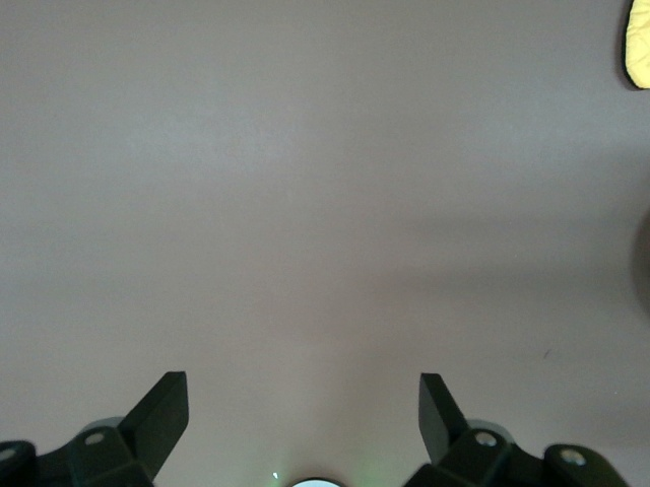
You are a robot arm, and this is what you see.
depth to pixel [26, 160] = 61.8 cm
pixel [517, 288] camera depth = 63.1 cm
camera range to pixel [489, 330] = 64.6 cm
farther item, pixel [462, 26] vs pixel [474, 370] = Pixel [474, 370]
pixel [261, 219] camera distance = 62.3 cm
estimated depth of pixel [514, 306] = 63.7 cm
